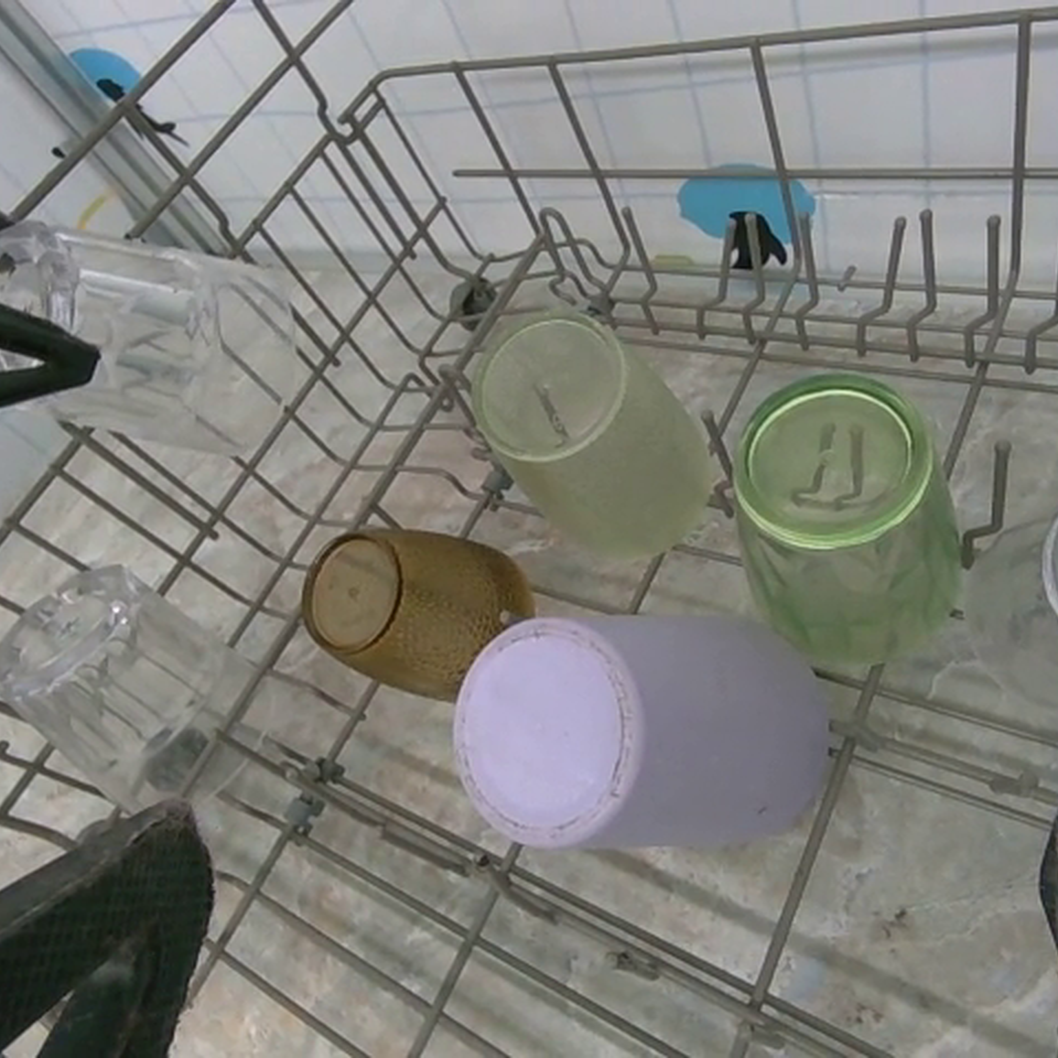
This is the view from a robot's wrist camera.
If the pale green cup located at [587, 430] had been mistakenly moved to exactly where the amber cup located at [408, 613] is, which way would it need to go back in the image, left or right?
Right
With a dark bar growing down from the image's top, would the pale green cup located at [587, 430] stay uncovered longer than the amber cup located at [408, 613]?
No
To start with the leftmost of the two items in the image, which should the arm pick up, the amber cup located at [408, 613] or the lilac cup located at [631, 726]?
The amber cup
